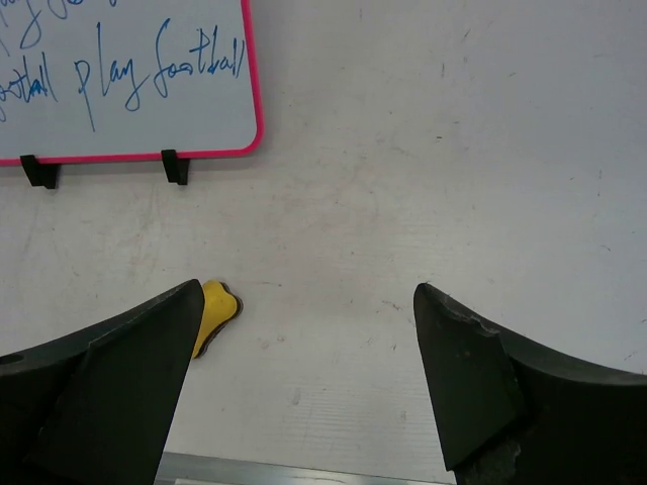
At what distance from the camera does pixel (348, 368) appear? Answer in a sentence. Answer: The camera is 0.346 m from pixel (348, 368).
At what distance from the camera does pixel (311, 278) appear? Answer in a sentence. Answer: The camera is 0.364 m from pixel (311, 278).
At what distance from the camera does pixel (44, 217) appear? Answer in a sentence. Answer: The camera is 0.410 m from pixel (44, 217).
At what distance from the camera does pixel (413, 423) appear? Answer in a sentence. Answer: The camera is 0.332 m from pixel (413, 423).
